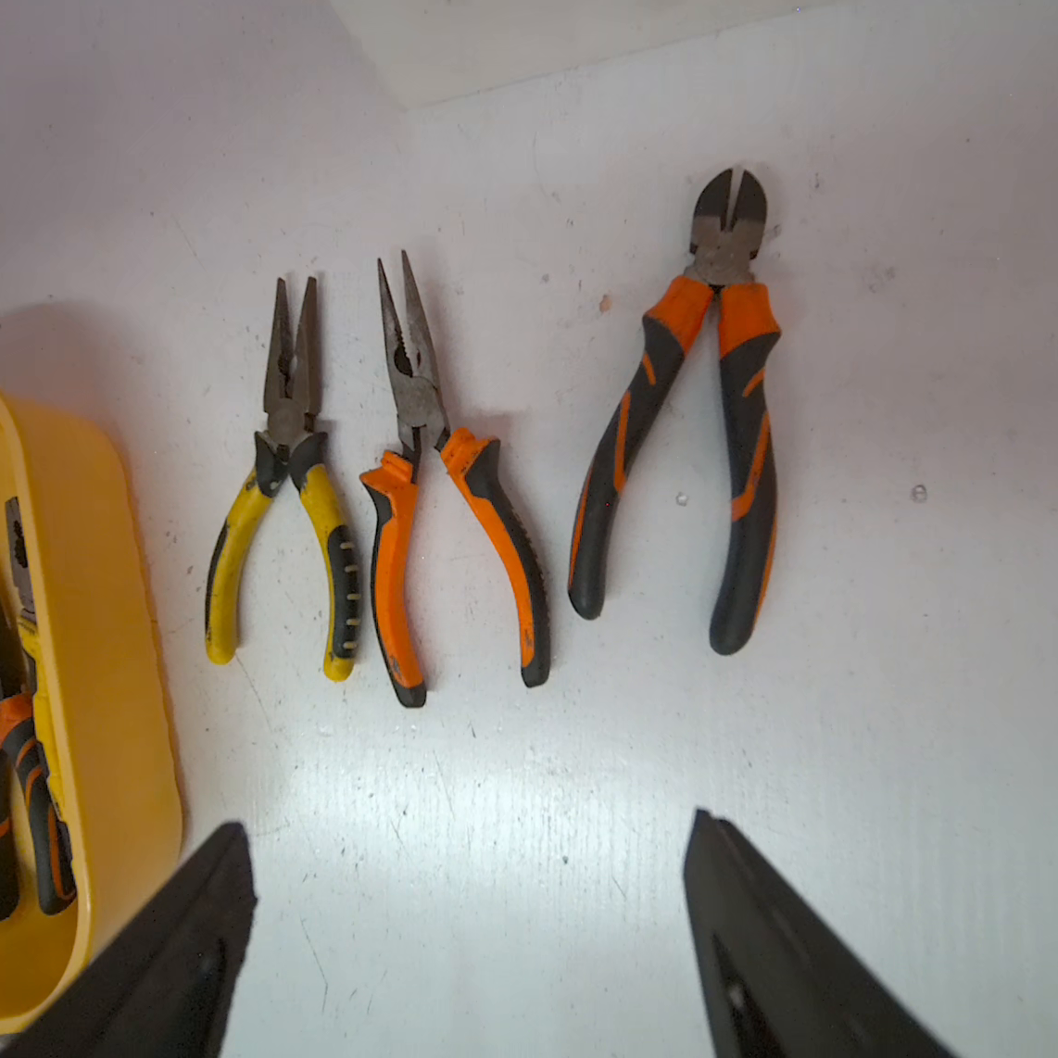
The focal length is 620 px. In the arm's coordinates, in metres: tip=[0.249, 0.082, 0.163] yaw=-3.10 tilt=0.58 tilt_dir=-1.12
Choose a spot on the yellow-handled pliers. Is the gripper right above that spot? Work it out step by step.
Yellow-handled pliers: pixel (290, 449)
Going straight down, the gripper lands at: (589, 667)
Gap right in the picture ≈ -0.126 m
Gap up in the picture ≈ 0.082 m
Picture right, in the arm's axes = (cos(yaw), sin(yaw)) = (cos(-3.10), sin(-3.10)) = (-0.999, -0.042)
Picture up, in the arm's axes = (-sin(yaw), cos(yaw)) = (0.042, -0.999)
Move = gap right × picture right + gap up × picture up = -0.126 × (-0.999, -0.042) + 0.082 × (0.042, -0.999) = (0.129, -0.077) m
Target = tip + move = (0.249, 0.082) + (0.129, -0.077) = (0.378, 0.005) m
Length of the move = √(0.129² + (-0.077)²) = 0.150 m
Lined up (within 0.02 m)? 0.150 ≥ 0.02, so no
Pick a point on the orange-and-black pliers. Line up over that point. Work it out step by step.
Orange-and-black pliers: pixel (728, 237)
Going straight down, the gripper lands at: (589, 667)
Gap right in the picture ≈ 0.052 m
Gap up in the picture ≈ 0.147 m
Picture right, in the arm's axes = (cos(yaw), sin(yaw)) = (cos(-3.10), sin(-3.10)) = (-0.999, -0.042)
Picture up, in the arm's axes = (-sin(yaw), cos(yaw)) = (0.042, -0.999)
Move = gap right × picture right + gap up × picture up = 0.052 × (-0.999, -0.042) + 0.147 × (0.042, -0.999) = (-0.046, -0.149) m
Target = tip + move = (0.249, 0.082) + (-0.046, -0.149) = (0.203, -0.067) m
Length of the move = √((-0.046)² + (-0.149)²) = 0.156 m
Lined up already (within 0.02 m)? 0.156 ≥ 0.02, so no
